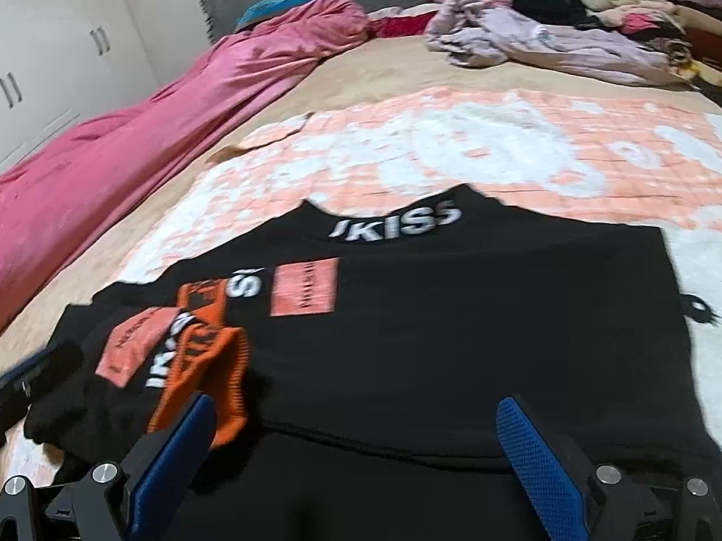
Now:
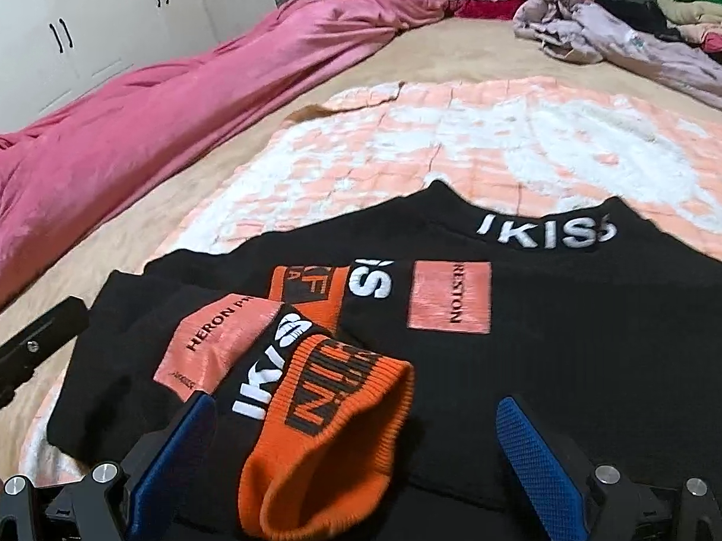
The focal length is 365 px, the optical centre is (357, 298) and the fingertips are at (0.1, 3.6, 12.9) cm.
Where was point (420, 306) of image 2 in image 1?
[279, 298]
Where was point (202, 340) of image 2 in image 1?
[126, 340]
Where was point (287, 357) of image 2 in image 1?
[177, 341]
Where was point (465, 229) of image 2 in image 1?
[321, 235]
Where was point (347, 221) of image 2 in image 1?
[235, 243]
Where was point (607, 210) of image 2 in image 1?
[447, 197]
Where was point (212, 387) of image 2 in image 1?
[133, 370]
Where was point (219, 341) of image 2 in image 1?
[138, 339]
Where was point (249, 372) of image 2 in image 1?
[156, 357]
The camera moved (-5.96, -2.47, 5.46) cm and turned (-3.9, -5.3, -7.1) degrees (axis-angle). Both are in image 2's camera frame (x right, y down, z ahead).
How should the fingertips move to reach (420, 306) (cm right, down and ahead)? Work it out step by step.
Match in image 1: (279, 298)
Lens distortion: small
With the camera's turn undone = (279, 298) rotated by (3.9, 5.3, 7.1) degrees = (316, 266)
Shift in x = 316 − 420 = -104 px
Pixels from centre = 316 − 357 = -41 px
Depth = (focal length × move right − pixels from centre × move ahead) ÷ shift = (365 × (-5.96) − (-41) × 5.46) ÷ (-104) = (-2175.4 − (-223.86)) ÷ (-104) = -1951.54 ÷ (-104) = 18.8 cm
Right of the camera = (x − centre x) × depth ÷ focal length = (420 − 357) × 18.8 ÷ 365 = 3.2 cm
Down from the camera = (y − centre y) × depth ÷ focal length = (306 − 298) × 18.8 ÷ 365 = 0.4 cm
From the fingertips = (right, down, depth) − fingertips = (3.2, 0.4, 18.8) − (0.1, 3.6, 12.9) = (3.1, -3.2, 5.9) cm
Between the fingers? no
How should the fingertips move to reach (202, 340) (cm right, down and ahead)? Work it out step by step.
Match in image 1: (126, 340)
Lens distortion: noticeable, but triangulation still works here
With the camera's turn undone = (126, 340) rotated by (3.9, 5.3, 7.1) degrees = (170, 288)
Shift in y = 288 − 340 = -52 px
Pixels from centre = 288 − 298 = -10 px
Depth = (focal length × move down − pixels from centre × move ahead) ÷ shift = (365 × (-2.47) − (-10) × 5.46) ÷ (-52) = (-901.55 − (-54.6)) ÷ (-52) = -846.95 ÷ (-52) = 16.3 cm
Right of the camera ≈ -7.4 cm
Down from the camera ≈ 2.1 cm
From the fingertips = (right, down, depth) − fingertips = (-7.4, 2.1, 16.3) − (0.1, 3.6, 12.9) = (-7.5, -1.5, 3.4) cm
Between the fingers? no
